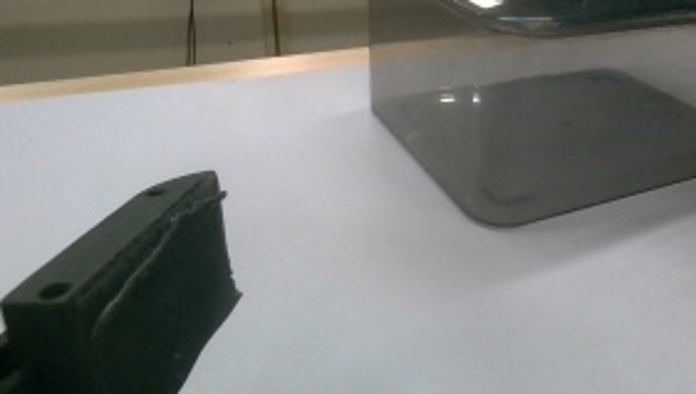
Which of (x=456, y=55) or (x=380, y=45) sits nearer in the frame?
(x=456, y=55)

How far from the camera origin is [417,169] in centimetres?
29.9

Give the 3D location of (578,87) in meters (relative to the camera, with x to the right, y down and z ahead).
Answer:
(0.098, -0.046, 0.216)

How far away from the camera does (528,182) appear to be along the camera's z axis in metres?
0.24

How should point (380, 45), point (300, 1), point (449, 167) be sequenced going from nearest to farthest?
point (449, 167) → point (380, 45) → point (300, 1)

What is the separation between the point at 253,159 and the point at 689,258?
0.23 meters

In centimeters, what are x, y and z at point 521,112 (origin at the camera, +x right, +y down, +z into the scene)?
(7.3, -3.5, 21.7)

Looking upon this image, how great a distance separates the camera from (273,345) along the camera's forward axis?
202mm

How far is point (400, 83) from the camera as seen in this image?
11.93 inches

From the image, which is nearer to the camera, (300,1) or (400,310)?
(400,310)

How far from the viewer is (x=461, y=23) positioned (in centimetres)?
22.5

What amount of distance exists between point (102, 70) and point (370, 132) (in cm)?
127.6

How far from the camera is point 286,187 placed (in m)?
0.29

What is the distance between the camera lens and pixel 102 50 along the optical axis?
1.39 metres

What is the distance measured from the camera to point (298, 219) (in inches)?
10.43

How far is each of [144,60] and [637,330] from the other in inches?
56.79

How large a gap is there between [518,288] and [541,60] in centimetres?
9.4

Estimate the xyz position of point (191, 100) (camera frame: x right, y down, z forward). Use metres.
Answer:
(-0.105, -0.067, 0.379)

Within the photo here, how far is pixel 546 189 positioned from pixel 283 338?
0.13 meters

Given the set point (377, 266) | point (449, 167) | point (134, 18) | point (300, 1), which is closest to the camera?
point (377, 266)

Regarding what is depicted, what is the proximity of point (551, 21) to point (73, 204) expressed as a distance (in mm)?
238

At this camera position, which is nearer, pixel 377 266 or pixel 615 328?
pixel 615 328

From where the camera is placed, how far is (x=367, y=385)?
18.6 centimetres
